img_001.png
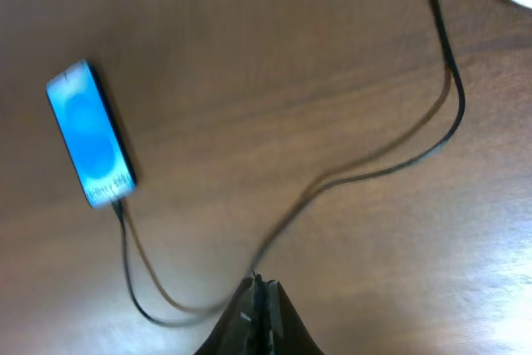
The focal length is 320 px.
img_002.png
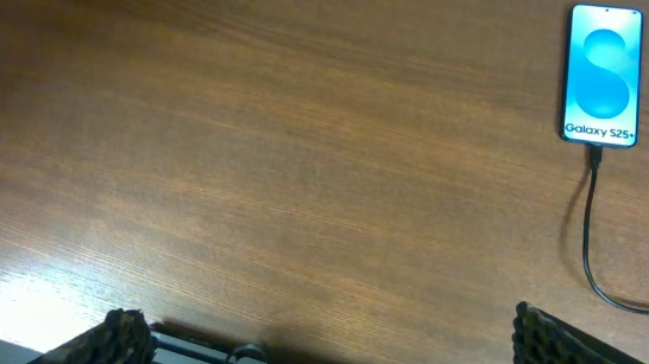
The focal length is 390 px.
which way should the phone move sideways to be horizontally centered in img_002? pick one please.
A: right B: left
B
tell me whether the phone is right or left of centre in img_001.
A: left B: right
A
